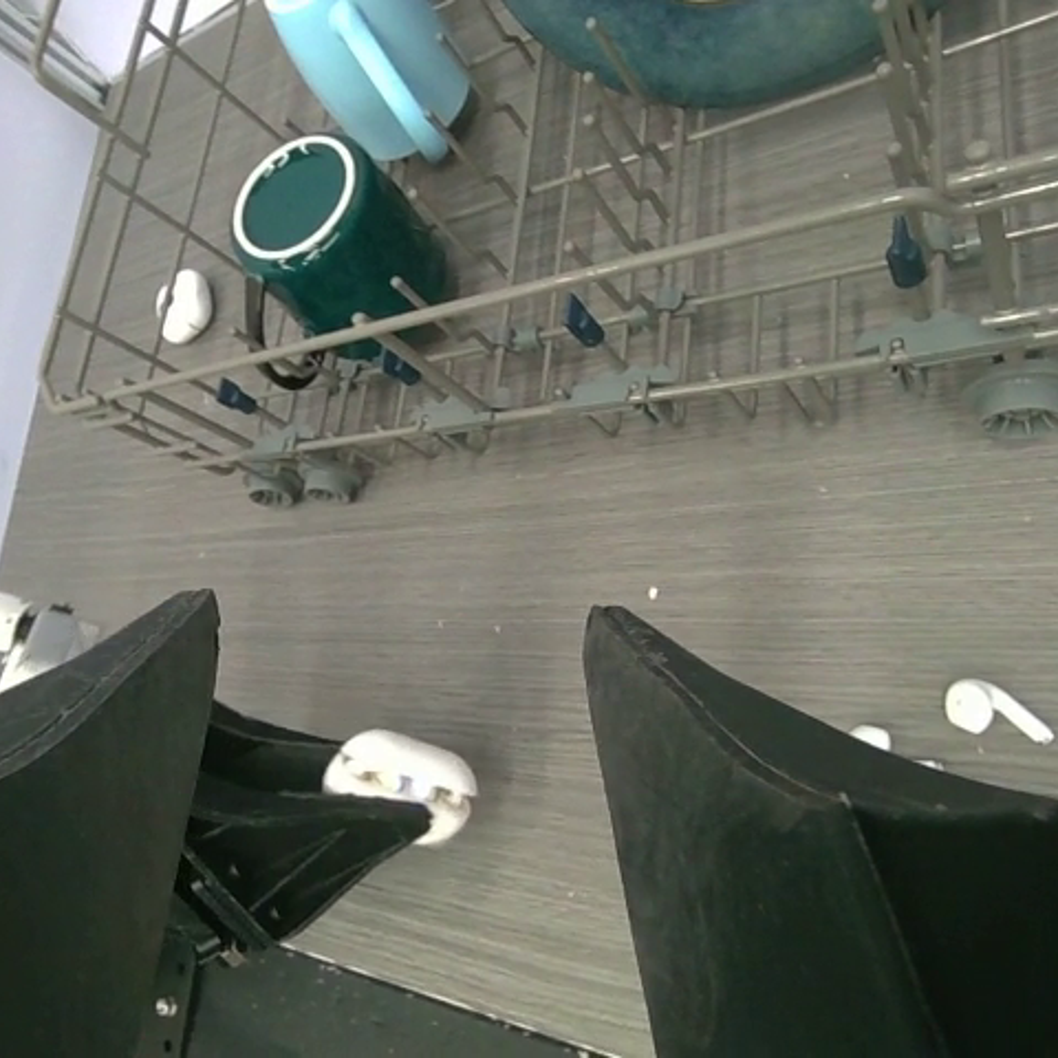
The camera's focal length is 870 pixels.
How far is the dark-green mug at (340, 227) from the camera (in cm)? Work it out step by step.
Actual size ~ 8.9 cm
Edges: (238, 255), (413, 208)
Apparent size = sqrt((413 - 238)**2 + (255 - 208)**2) = 181 px
Distance from the camera = focal length * actual size / apparent size = 870 * 8.9 / 181 = 42.8 cm
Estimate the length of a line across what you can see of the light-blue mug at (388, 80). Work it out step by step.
Actual size ~ 9.2 cm
Edges: (305, 80), (468, 80)
Apparent size = 468 - 305 = 163 px
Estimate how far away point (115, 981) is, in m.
0.103
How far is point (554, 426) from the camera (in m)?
0.434
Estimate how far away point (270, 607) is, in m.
0.523
